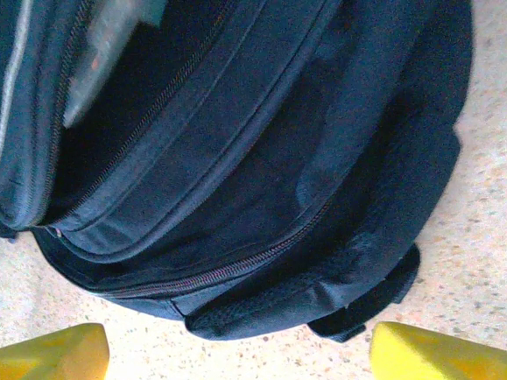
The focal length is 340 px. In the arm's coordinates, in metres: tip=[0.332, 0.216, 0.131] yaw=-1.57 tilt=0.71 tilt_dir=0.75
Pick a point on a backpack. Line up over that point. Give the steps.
Backpack: pixel (244, 187)
Going straight down, the gripper lands at: (309, 299)
Gap right in the image ~ -0.022 m
Gap up in the image ~ 0.047 m
Image right, in the arm's axes = (cos(yaw), sin(yaw)) = (cos(-1.57), sin(-1.57)) = (0.001, -1.000)
Image up, in the arm's axes = (-sin(yaw), cos(yaw)) = (1.000, 0.001)
Move = gap right * image right + gap up * image up = -0.022 * (0.001, -1.000) + 0.047 * (1.000, 0.001) = (0.047, 0.022) m
Goal = tip + move = (0.332, 0.216) + (0.047, 0.022) = (0.379, 0.238) m
Length of the move = sqrt(0.047**2 + 0.022**2) = 0.052 m
Lined up to begin with (within 0.02 m)? 0.052 >= 0.02, so no
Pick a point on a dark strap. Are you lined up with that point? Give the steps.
Dark strap: pixel (341, 324)
Going straight down, the gripper lands at: (309, 299)
Gap right in the image ~ 0.005 m
Gap up in the image ~ -0.018 m
Image right, in the arm's axes = (cos(yaw), sin(yaw)) = (cos(-1.57), sin(-1.57)) = (0.001, -1.000)
Image up, in the arm's axes = (-sin(yaw), cos(yaw)) = (1.000, 0.001)
Move = gap right * image right + gap up * image up = 0.005 * (0.001, -1.000) + (-0.018) * (1.000, 0.001) = (-0.018, -0.005) m
Goal = tip + move = (0.332, 0.216) + (-0.018, -0.005) = (0.314, 0.211) m
Length of the move = sqrt((-0.018)**2 + (-0.005)**2) = 0.019 m
Lined up (within 0.02 m)? 0.019 < 0.02, so yes
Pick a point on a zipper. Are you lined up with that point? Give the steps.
Zipper: pixel (108, 170)
Going straight down, the gripper lands at: (309, 299)
Gap right in the image ~ -0.078 m
Gap up in the image ~ 0.056 m
Image right, in the arm's axes = (cos(yaw), sin(yaw)) = (cos(-1.57), sin(-1.57)) = (0.001, -1.000)
Image up, in the arm's axes = (-sin(yaw), cos(yaw)) = (1.000, 0.001)
Move = gap right * image right + gap up * image up = -0.078 * (0.001, -1.000) + 0.056 * (1.000, 0.001) = (0.056, 0.078) m
Goal = tip + move = (0.332, 0.216) + (0.056, 0.078) = (0.388, 0.294) m
Length of the move = sqrt(0.056**2 + 0.078**2) = 0.096 m
Lined up (within 0.02 m)? 0.096 >= 0.02, so no
